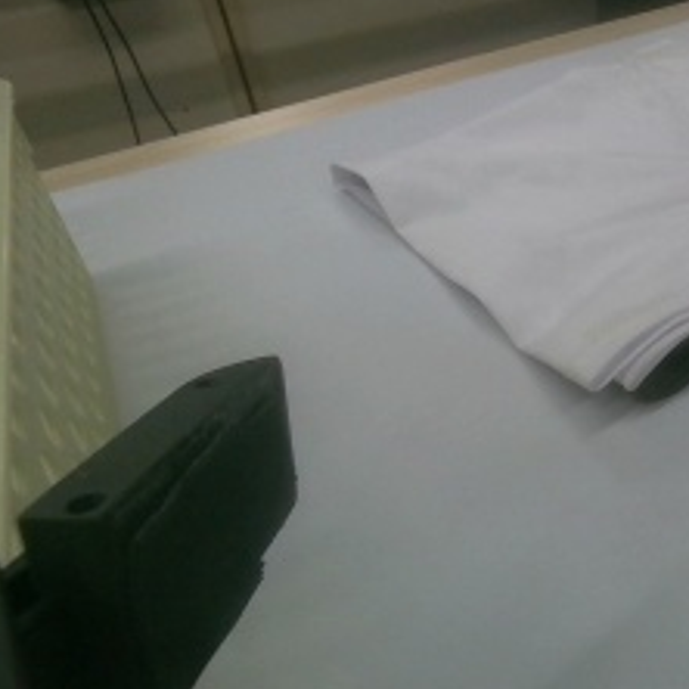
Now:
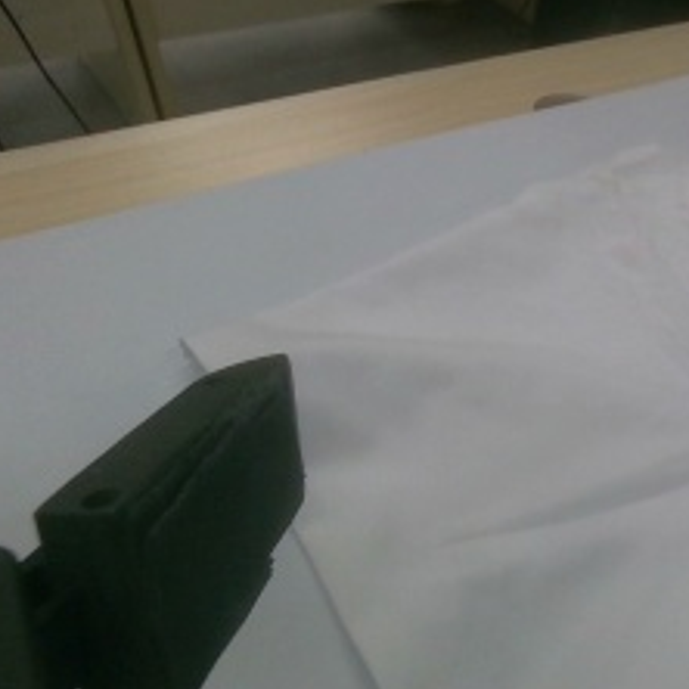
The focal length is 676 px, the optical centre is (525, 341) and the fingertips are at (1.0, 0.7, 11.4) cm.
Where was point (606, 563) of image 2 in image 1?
[633, 237]
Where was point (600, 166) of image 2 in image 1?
[626, 56]
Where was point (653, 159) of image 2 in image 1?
[667, 48]
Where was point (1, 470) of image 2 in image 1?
[216, 247]
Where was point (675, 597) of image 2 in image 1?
[681, 246]
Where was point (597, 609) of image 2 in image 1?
[627, 257]
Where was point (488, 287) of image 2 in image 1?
[544, 126]
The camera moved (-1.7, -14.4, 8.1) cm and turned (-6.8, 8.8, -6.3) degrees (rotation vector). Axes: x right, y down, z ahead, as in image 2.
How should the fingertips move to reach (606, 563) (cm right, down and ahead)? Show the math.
Match in image 1: (633, 237)
Lens distortion: small
Without the rotation = (633, 237) rotated by (6.8, -8.8, 6.3) degrees = (545, 162)
Parallax in y = 162 - 563 = -401 px
Pixels from centre = 162 - 341 = -179 px
Depth = (focal length * move down - pixels from centre * move ahead) / parallax = (676 * (-14.4) - (-179) * 8.1) / (-401) = (-9734.4 - (-1449.9)) / (-401) = -8284.5 / (-401) = 20.7 cm
Right of the camera = (x - centre x) * depth / focal length = (606 - 525) * 20.7 / 676 = 2.5 cm
Down from the camera = (y - centre y) * depth / focal length = (563 - 341) * 20.7 / 676 = 6.8 cm
Offset = (right, down, depth) - fingertips = (2.5, 6.8, 20.7) - (1.0, 0.7, 11.4) = (1.5, 6.1, 9.3) cm
Would closing now pinch that exact spot? no
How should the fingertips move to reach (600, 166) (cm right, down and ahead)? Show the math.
Match in image 1: (626, 56)
Lens distortion: small
Without the rotation = (626, 56) rotated by (6.8, -8.8, 6.3) degrees = (561, -31)
Parallax in y = -31 - 166 = -197 px
Pixels from centre = -31 - 341 = -372 px
Depth = (focal length * move down - pixels from centre * move ahead) / parallax = (676 * (-14.4) - (-372) * 8.1) / (-197) = (-9734.4 - (-3013.2)) / (-197) = -6721.2 / (-197) = 34.1 cm
Right of the camera = (x - centre x) * depth / focal length = (600 - 525) * 34.1 / 676 = 3.8 cm
Down from the camera = (y - centre y) * depth / focal length = (166 - 341) * 34.1 / 676 = -8.8 cm
Offset = (right, down, depth) - fingertips = (3.8, -8.8, 34.1) - (1.0, 0.7, 11.4) = (2.8, -9.5, 22.7) cm
Would closing now pinch that exact spot? no
